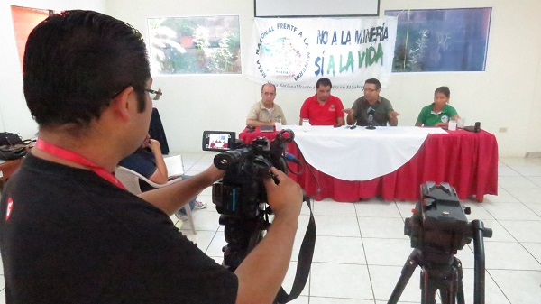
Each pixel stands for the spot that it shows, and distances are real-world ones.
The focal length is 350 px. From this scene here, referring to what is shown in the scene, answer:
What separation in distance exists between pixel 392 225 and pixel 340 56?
252cm

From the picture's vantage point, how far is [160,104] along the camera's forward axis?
4.89 m

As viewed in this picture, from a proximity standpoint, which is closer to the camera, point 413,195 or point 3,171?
point 3,171

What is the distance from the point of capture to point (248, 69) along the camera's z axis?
183 inches

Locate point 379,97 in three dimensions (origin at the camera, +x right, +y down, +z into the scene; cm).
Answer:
(120, -60, 382)

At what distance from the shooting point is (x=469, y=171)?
9.96 ft

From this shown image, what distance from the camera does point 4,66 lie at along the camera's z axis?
3.16m

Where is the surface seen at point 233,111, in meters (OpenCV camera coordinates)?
(-0.51, -0.56, 4.81)

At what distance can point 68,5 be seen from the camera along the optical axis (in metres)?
4.04

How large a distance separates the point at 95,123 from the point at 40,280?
0.76ft

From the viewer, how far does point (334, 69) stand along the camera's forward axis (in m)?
4.50

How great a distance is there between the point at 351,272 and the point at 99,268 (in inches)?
73.3

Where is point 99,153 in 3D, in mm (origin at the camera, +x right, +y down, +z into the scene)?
(-275, 3, 558)

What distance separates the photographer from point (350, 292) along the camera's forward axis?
6.26 ft

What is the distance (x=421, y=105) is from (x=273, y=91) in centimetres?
210

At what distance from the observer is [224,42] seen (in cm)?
466

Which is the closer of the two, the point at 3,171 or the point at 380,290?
the point at 380,290

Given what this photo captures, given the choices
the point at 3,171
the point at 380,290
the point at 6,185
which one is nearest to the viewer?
the point at 6,185

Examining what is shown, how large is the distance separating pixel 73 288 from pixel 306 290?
5.39 ft

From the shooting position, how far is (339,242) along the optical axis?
2459 mm

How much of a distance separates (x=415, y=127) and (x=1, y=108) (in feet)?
12.6

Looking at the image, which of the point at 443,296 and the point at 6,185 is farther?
the point at 443,296

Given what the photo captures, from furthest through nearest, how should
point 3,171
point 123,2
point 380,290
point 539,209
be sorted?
point 123,2, point 539,209, point 3,171, point 380,290
